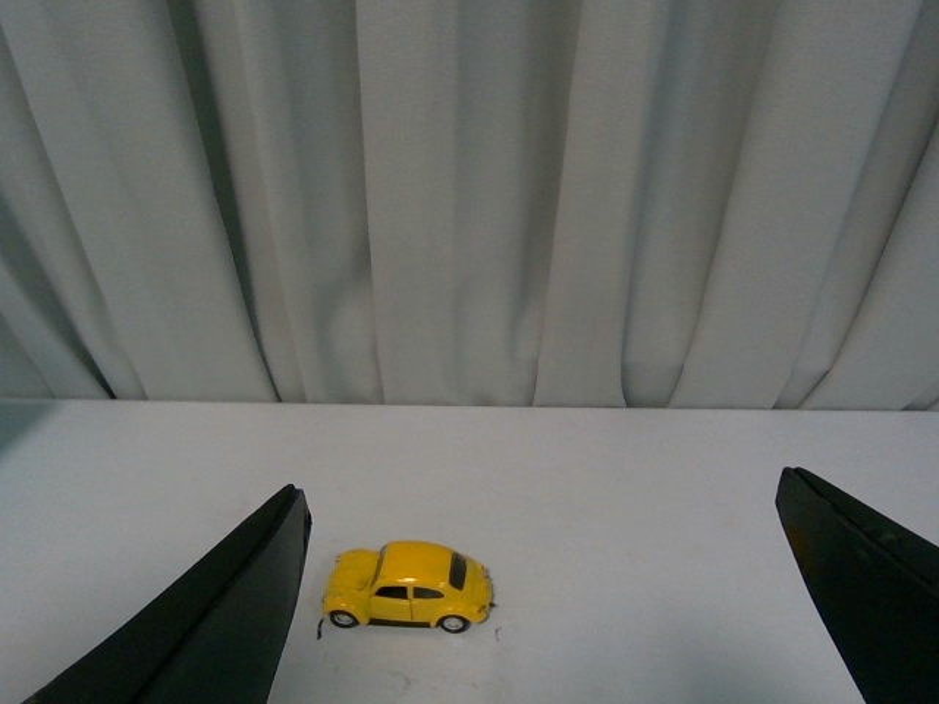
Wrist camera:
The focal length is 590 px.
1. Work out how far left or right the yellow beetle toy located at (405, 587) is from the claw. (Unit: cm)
4.7 to the left
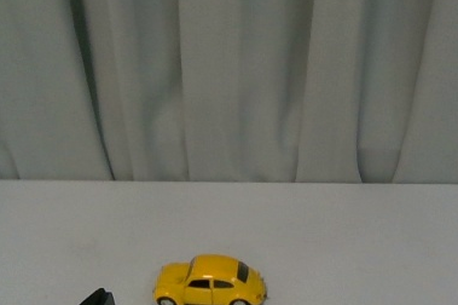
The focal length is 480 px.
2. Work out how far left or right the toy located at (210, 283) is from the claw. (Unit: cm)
4.2 to the left
